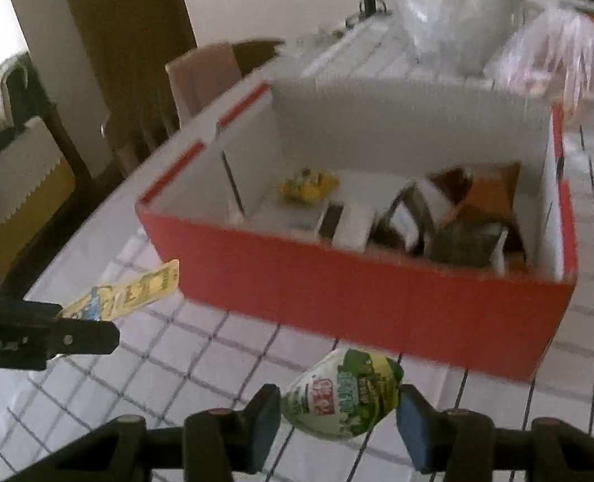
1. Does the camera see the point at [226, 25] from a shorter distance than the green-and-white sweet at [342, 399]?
No
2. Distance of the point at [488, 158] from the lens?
Close to 35.6 cm.
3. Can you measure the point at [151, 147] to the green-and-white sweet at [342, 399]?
Around 82.2 cm.
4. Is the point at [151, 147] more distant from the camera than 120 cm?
No
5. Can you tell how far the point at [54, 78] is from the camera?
Close to 172.2 cm.
